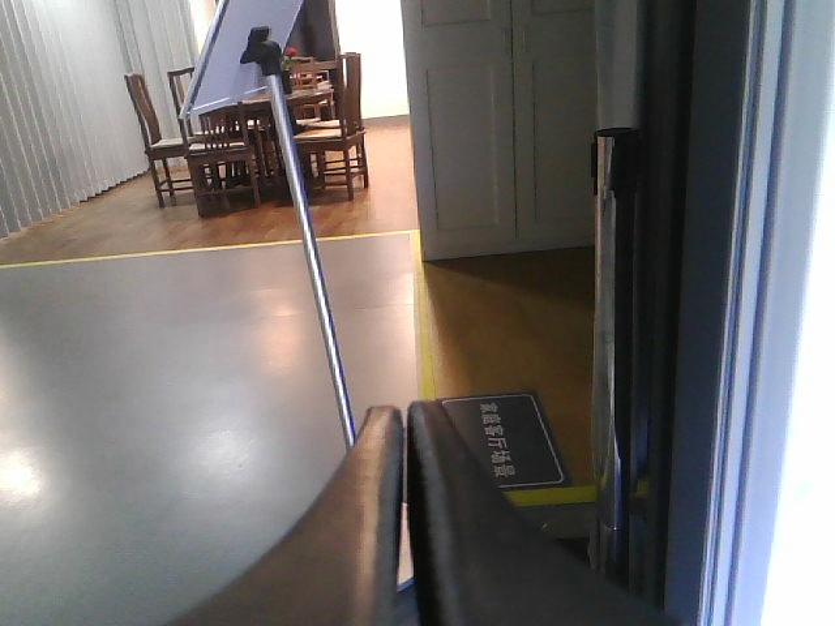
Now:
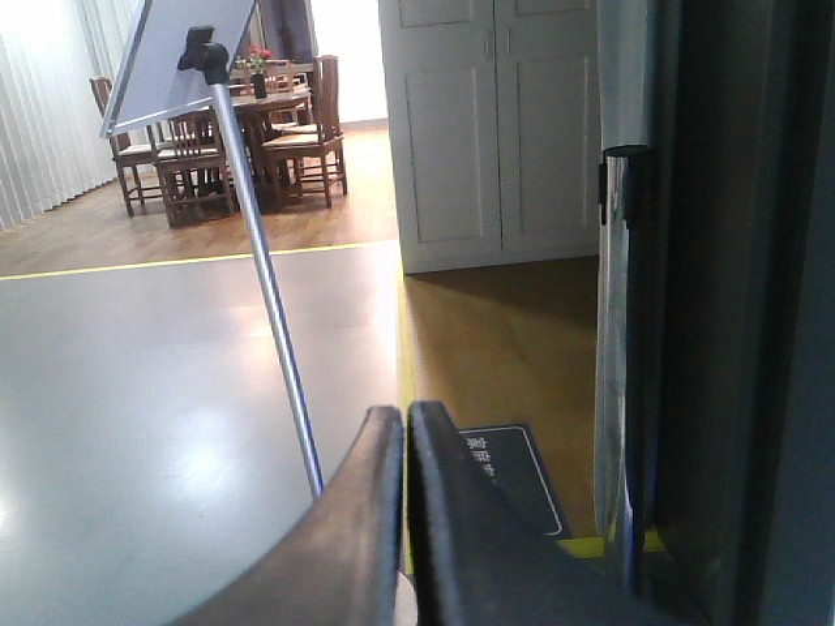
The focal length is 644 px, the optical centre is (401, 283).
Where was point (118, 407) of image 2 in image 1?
[159, 375]
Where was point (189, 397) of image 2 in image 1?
[225, 367]
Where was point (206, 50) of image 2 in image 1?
[264, 46]
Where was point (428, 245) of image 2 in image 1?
[446, 234]
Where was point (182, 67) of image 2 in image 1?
[243, 61]
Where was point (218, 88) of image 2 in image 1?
[273, 79]
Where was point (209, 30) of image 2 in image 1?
[266, 30]
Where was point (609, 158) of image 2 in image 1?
[600, 138]
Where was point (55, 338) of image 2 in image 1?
[98, 316]
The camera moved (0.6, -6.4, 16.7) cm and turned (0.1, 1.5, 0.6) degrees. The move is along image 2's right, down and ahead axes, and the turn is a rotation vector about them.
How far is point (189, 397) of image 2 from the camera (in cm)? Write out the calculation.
Same point in image 1: (225, 367)
Lens distortion: small
Corrected for the turn = (225, 367) rotated by (-0.1, -1.5, -0.6) degrees = (208, 371)
Disparity in y = 371 - 397 = -26 px
Pixels from centre = 371 - 283 = 88 px
Depth = (focal length * move down - pixels from centre * move ahead) / disparity = (644 * (-6.4) - 88 * 16.7) / (-26) = (-4121.6 - 1469.6) / (-26) = -5591.2 / (-26) = 215.0 cm
